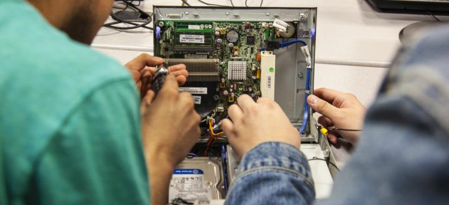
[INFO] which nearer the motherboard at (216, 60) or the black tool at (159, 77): black tool
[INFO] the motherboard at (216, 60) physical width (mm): 186
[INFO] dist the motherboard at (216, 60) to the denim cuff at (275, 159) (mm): 396
